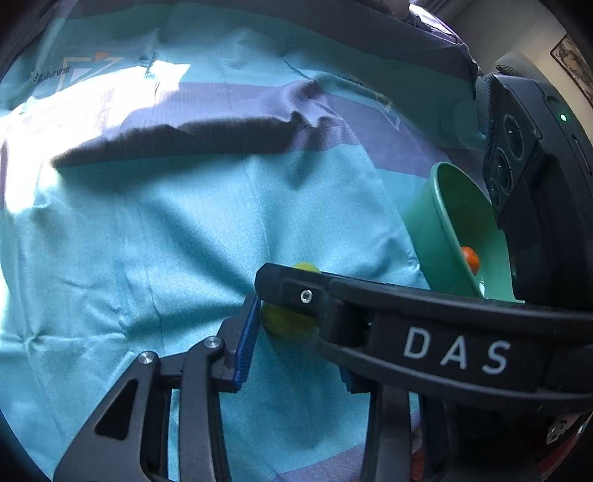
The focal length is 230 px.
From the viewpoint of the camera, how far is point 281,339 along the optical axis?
12.8 cm

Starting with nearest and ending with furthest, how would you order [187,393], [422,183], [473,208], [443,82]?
[187,393] → [473,208] → [422,183] → [443,82]

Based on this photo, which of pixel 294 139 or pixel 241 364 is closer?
pixel 241 364

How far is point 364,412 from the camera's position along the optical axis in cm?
11.9

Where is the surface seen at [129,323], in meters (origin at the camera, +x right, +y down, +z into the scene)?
(-0.101, 0.048, 0.102)

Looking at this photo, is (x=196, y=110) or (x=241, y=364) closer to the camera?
(x=241, y=364)

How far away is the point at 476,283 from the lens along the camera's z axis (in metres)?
0.124

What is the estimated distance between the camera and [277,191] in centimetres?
19.0

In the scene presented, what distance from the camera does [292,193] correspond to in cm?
19.5

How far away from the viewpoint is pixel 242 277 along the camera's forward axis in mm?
145

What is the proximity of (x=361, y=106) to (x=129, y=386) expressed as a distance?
43.8 cm

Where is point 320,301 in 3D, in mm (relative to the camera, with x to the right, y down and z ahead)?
(8, 21, 80)

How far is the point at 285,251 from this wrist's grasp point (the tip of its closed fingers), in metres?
0.050

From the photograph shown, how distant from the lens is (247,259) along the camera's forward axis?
0.509 ft

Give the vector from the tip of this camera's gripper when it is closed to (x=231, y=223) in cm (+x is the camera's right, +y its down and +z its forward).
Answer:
(-4.8, -4.9, 3.2)

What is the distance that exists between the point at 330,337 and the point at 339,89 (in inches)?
15.75

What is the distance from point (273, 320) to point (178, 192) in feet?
0.387

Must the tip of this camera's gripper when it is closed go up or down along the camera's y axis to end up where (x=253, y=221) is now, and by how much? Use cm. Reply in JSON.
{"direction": "up", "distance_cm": 5.1}

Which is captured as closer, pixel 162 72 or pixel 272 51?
pixel 162 72

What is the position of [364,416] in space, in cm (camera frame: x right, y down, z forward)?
(4.5, 11.8, 11.6)

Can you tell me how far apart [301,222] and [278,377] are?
11.9 centimetres

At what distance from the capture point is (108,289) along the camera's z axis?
10.7 cm

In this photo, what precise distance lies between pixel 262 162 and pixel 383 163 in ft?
0.571

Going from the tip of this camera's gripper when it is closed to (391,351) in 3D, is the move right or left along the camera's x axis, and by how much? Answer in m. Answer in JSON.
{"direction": "right", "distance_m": 0.025}

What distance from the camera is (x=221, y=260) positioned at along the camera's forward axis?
0.478ft

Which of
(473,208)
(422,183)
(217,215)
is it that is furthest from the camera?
(422,183)

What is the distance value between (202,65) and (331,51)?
12.33 inches
